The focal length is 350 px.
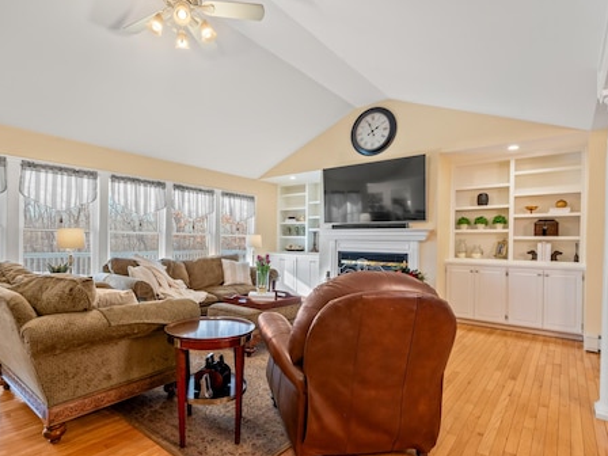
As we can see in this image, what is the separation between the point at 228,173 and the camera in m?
6.80

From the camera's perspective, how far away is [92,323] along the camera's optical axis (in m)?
1.98

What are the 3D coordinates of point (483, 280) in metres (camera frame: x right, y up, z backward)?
(2.44, -0.75, -5.25)

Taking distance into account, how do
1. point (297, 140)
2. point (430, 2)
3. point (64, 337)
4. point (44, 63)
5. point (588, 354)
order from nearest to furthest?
point (64, 337), point (430, 2), point (44, 63), point (588, 354), point (297, 140)

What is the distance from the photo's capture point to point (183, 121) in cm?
500

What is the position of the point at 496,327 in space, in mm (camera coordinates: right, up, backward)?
(2605, -1405, -5215)

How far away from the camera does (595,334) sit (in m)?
4.25

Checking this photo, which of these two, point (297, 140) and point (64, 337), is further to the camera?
point (297, 140)

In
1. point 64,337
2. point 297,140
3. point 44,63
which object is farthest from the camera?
point 297,140

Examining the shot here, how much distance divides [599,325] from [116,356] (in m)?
4.88

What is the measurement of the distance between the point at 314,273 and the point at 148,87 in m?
4.23

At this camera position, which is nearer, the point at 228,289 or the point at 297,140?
the point at 228,289

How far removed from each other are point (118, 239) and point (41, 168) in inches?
55.2

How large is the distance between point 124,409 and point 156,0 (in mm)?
3530

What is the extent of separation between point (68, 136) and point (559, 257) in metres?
6.77

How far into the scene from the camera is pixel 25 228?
4.08 m

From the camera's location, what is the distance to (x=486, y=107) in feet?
16.1

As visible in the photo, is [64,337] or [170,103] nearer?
[64,337]

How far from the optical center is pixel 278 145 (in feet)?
21.6

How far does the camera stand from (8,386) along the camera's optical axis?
8.02 feet

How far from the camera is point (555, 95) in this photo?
3.90 metres

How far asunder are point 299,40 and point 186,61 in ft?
4.25

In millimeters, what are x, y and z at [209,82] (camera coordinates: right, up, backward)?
(-1226, 1832, -4501)
